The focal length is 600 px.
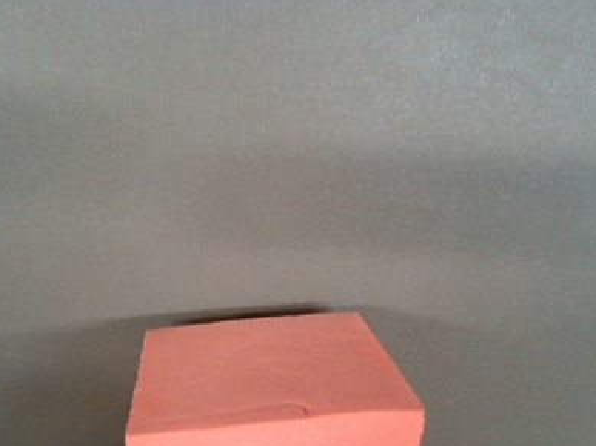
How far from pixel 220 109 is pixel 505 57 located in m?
0.09

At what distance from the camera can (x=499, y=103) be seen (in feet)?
0.61

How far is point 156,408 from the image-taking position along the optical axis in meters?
0.13

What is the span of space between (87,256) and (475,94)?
0.12 m

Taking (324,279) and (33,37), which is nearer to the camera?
(33,37)

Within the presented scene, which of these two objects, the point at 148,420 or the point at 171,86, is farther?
the point at 171,86

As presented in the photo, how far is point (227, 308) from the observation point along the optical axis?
7.25 inches

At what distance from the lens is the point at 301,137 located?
177mm

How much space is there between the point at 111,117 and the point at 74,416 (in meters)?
0.09

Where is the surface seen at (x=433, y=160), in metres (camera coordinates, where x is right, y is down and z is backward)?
(0.042, -0.019, -0.185)

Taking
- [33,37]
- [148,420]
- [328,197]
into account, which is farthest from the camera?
[328,197]

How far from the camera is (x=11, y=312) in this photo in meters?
0.17

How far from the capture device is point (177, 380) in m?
0.14

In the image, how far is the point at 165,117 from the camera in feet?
0.56

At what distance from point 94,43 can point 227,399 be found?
0.10m

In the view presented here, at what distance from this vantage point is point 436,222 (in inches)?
7.44

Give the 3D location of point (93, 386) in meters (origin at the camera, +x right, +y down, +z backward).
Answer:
(-0.064, 0.051, -0.182)

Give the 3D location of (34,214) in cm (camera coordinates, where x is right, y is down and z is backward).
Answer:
(-7.4, -0.2, -17.0)

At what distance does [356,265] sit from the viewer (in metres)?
0.19

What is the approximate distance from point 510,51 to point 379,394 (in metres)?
0.11

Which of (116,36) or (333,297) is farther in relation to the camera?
(333,297)

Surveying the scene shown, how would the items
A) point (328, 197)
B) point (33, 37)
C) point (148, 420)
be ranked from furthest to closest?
point (328, 197) > point (33, 37) > point (148, 420)

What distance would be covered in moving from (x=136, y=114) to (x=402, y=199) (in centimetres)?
8.2
